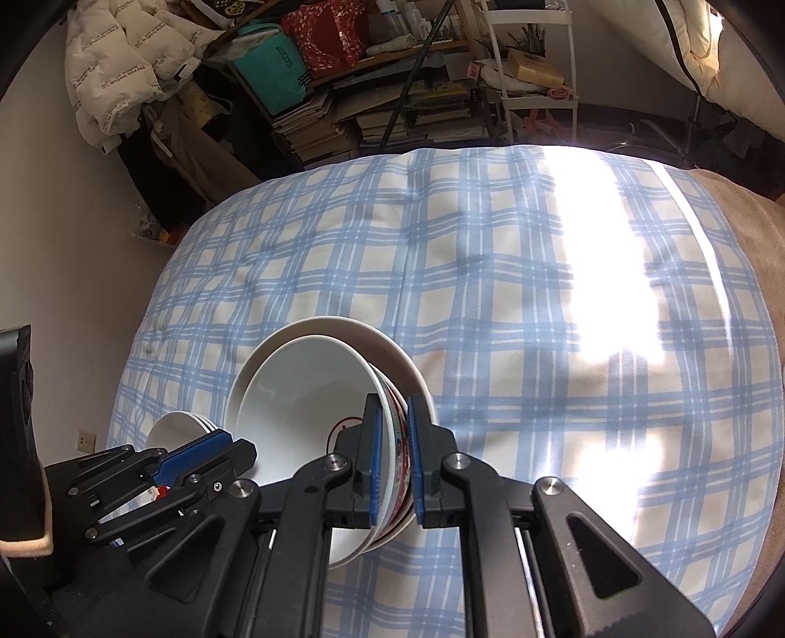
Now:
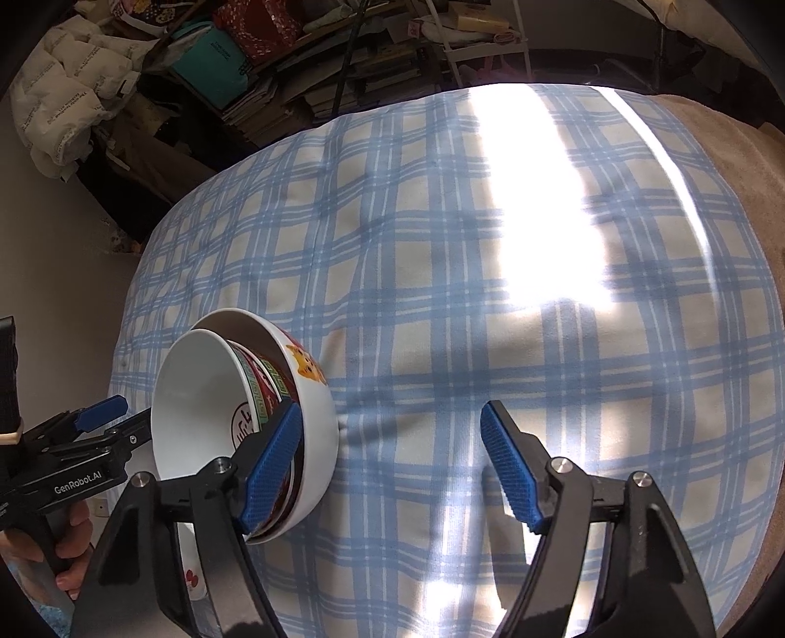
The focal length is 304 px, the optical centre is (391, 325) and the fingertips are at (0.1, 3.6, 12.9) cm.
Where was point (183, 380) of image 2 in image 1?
[282, 383]
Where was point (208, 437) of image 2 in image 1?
[300, 446]
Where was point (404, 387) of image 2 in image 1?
[496, 408]
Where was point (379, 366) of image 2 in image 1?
[476, 387]
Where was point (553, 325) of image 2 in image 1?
[616, 365]
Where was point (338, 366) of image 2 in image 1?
[434, 384]
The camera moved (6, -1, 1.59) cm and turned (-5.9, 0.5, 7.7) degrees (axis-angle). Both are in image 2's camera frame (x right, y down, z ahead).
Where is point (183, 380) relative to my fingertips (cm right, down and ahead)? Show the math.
Match in image 1: (282, 383)
Lens distortion: too large to triangulate
Estimated depth ≈ 15.3 cm
Right of the camera ≈ -12.8 cm
Down from the camera ≈ 3.4 cm
From the fingertips = (right, down, depth) − fingertips = (-12.8, 3.4, 15.3) − (0.1, 3.6, 12.9) = (-12.9, -0.2, 2.4) cm
Between the fingers? no
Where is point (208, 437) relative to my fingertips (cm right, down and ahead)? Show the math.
Match in image 1: (300, 446)
Lens distortion: too large to triangulate
Estimated depth ≈ 16.1 cm
Right of the camera ≈ -11.9 cm
Down from the camera ≈ 7.2 cm
From the fingertips = (right, down, depth) − fingertips = (-11.9, 7.2, 16.1) − (0.1, 3.6, 12.9) = (-12.0, 3.6, 3.2) cm
Between the fingers? no
